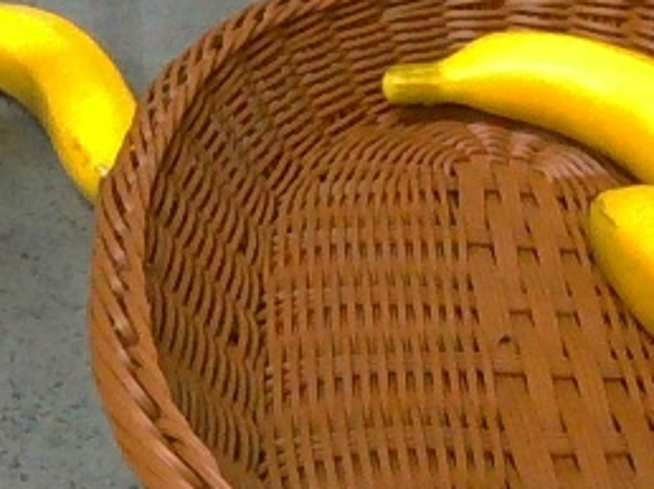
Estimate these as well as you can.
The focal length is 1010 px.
how far between point (619, 295) and point (373, 191)
(in millimetres) Answer: about 95 millimeters
Find the banana basket and give the pixel. Answer: (128, 259)
